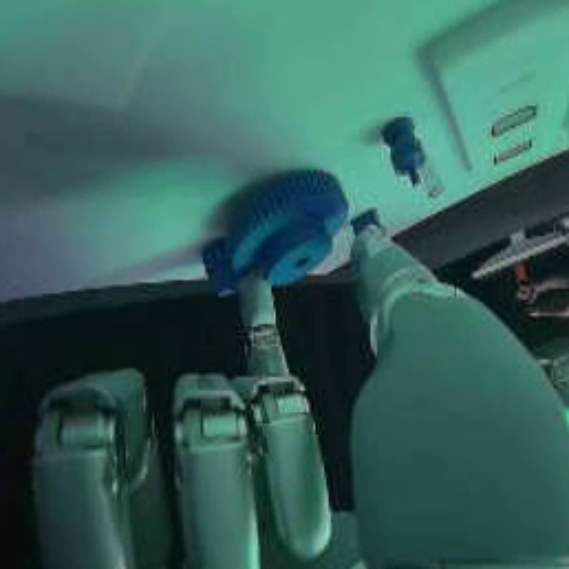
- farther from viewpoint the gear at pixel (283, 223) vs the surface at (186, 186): the gear at pixel (283, 223)
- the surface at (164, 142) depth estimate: 8.5 centimeters
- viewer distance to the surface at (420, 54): 7.7 centimeters
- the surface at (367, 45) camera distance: 7.2 centimeters
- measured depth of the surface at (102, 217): 10.1 centimeters
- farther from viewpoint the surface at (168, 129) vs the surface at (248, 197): the surface at (248, 197)
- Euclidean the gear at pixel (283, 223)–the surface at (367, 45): 6.9 centimeters
